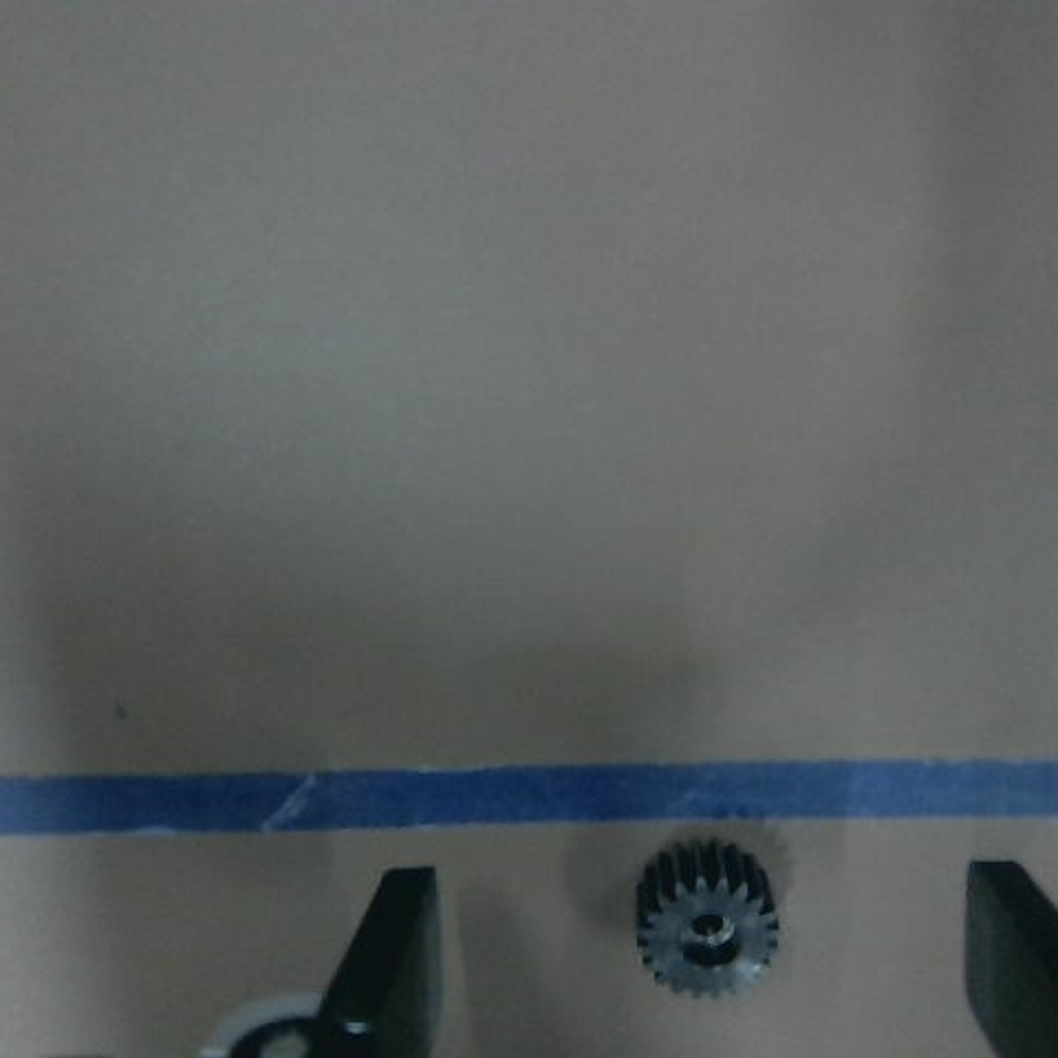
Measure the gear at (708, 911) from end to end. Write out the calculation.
True size ≈ 2.3 cm
Edges: (708, 840), (708, 992)
Apparent size = 992 − 840 = 152 px
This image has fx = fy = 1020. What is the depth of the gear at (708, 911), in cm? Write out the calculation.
Depth = focal length × true size ÷ apparent size = 1020 × 2.3 ÷ 152 = 15.4 cm
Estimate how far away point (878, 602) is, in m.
0.152
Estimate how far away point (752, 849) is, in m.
0.162
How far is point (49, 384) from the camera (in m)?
0.143
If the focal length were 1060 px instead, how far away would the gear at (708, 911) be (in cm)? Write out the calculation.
Depth = focal length × true size ÷ apparent size = 1060 × 2.3 ÷ 152 = 16.0 cm
